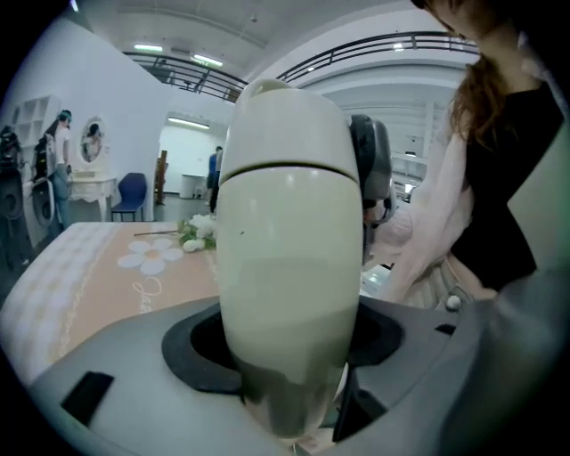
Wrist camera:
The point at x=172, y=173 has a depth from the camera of 314 cm.
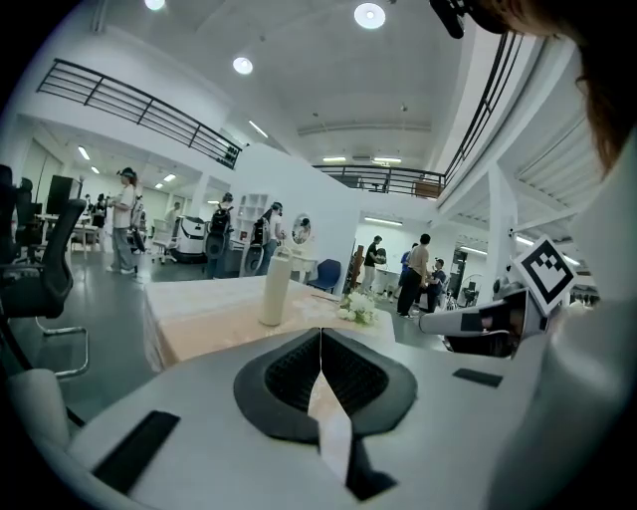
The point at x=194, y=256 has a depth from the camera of 288 cm.
